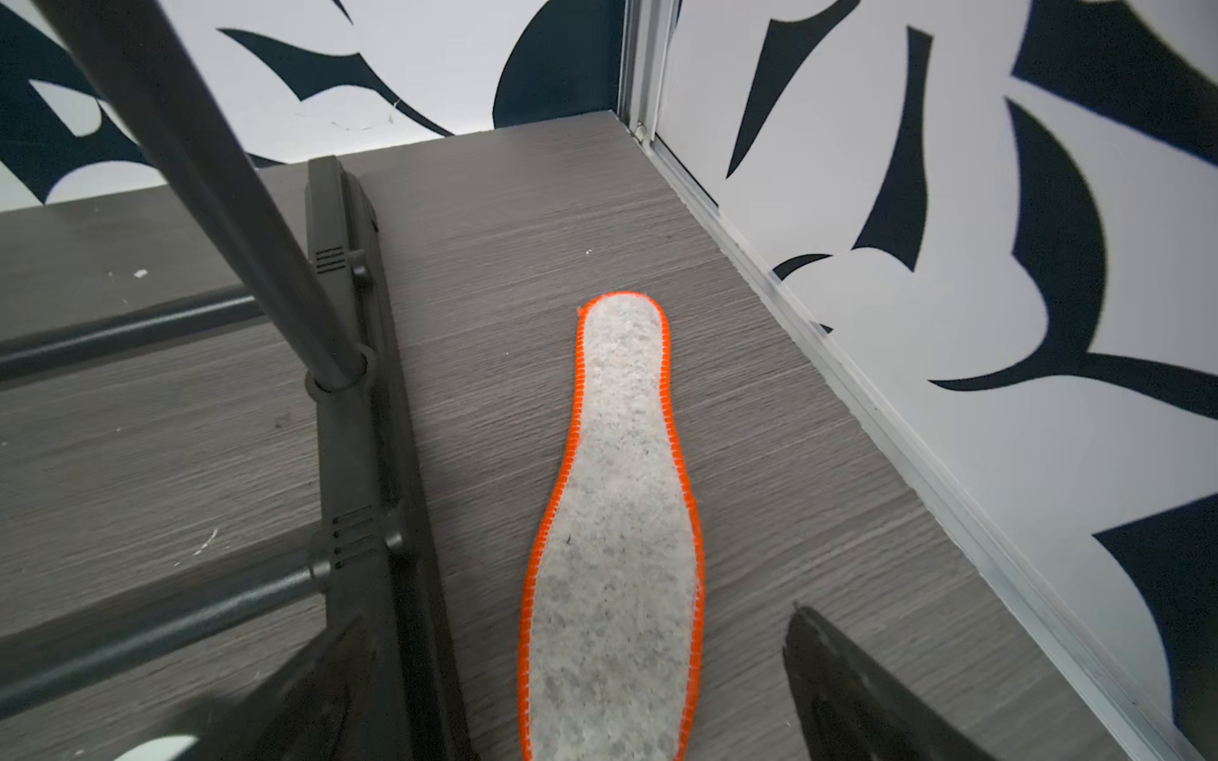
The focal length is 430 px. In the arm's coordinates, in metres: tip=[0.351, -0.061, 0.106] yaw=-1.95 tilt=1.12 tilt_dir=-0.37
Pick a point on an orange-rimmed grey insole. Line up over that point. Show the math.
Orange-rimmed grey insole: pixel (613, 527)
Going straight down, the gripper lands at: (594, 673)
Error right in the picture ~ 0.009 m
Error up in the picture ~ 0.051 m
Picture right, in the arm's axes = (cos(yaw), sin(yaw)) = (cos(-1.95), sin(-1.95)) = (-0.370, -0.929)
Picture up, in the arm's axes = (-sin(yaw), cos(yaw)) = (0.929, -0.370)
Move = error right * picture right + error up * picture up = 0.009 * (-0.370, -0.929) + 0.051 * (0.929, -0.370) = (0.044, -0.027) m
Target = tip + move = (0.351, -0.061) + (0.044, -0.027) = (0.395, -0.088) m
Length of the move = sqrt(0.044**2 + (-0.027)**2) = 0.052 m
Lined up already (within 0.02 m)? 0.052 >= 0.02, so no
